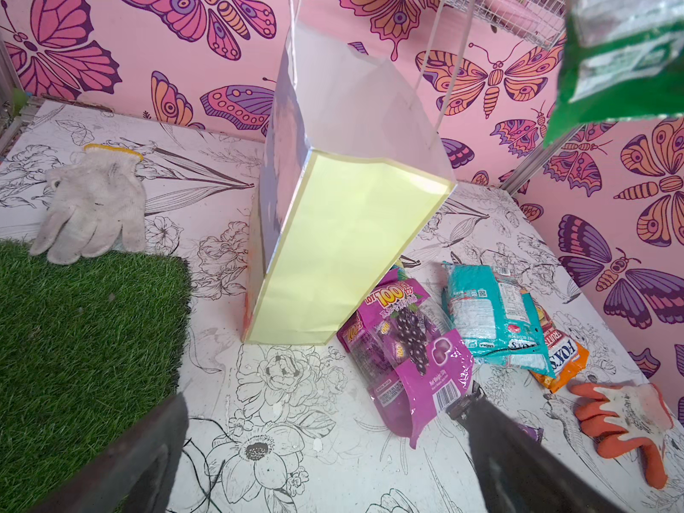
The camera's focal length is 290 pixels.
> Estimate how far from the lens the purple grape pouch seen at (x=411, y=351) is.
36.2 cm
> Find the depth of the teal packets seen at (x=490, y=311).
46.8 cm
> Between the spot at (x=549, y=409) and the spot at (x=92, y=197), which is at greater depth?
The spot at (x=549, y=409)
